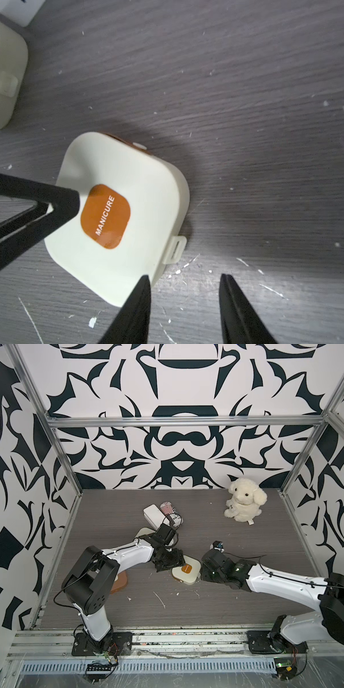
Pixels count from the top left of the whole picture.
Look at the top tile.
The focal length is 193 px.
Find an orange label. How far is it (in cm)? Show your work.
Position in the image: (105, 216)
Opposite edges: (95, 241), (115, 191)
Size in pixels = sqrt((115 - 95)^2 + (241 - 191)^2) = 54 px
Physical size ≈ 3.8 cm
Depth = focal length * physical size / size in pixels = 193 * 3.8 / 54 = 13.6 cm
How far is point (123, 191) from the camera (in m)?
0.136
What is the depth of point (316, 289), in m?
0.128
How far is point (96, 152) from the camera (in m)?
0.144
